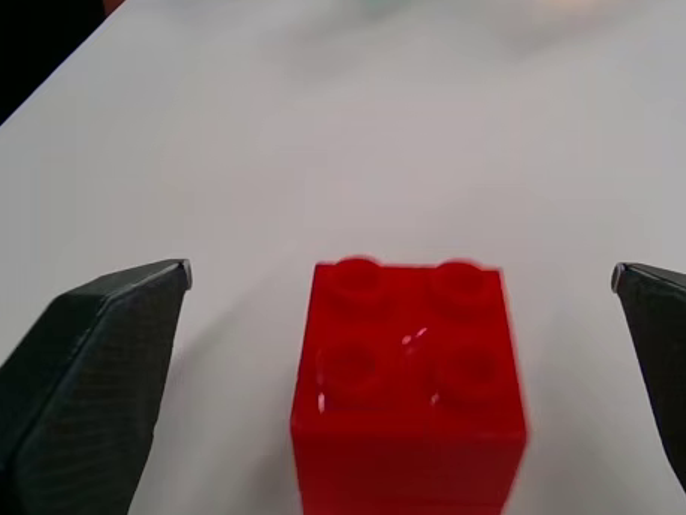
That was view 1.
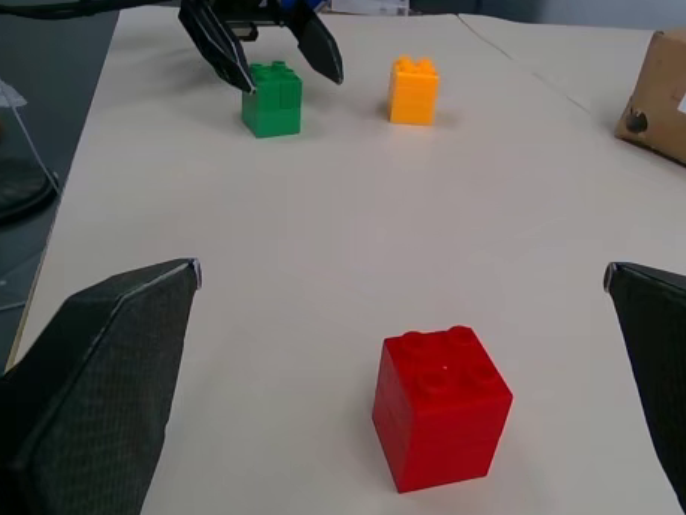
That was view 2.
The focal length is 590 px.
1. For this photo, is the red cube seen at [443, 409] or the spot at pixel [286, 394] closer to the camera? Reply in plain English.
The red cube seen at [443, 409] is nearer.
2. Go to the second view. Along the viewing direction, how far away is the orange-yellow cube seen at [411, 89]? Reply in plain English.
The depth is 39.9 cm.
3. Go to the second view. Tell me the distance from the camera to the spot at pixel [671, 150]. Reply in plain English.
Its depth is about 40.2 cm.
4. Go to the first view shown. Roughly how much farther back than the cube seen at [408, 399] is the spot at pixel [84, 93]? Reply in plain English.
Around 13.3 cm, I think.
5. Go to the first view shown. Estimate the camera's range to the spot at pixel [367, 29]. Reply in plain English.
25.0 cm, roughly.
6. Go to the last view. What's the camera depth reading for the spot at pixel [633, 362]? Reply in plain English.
Its depth is about 9.3 cm.
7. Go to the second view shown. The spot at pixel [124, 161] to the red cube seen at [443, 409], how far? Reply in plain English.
Roughly 25.4 cm in a straight line.
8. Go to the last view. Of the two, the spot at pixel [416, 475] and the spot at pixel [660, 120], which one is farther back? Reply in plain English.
The spot at pixel [660, 120], I'd say.
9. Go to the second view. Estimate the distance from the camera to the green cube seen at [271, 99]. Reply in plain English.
Its depth is about 36.1 cm.
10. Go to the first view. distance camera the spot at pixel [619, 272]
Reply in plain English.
Around 9.9 cm.
